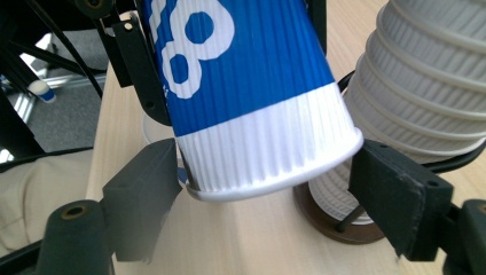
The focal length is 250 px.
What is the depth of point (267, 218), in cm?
24.6
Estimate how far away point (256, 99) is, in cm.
6.4
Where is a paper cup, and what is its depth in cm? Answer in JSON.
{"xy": [265, 131], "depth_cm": 6.3}
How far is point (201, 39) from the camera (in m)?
0.065
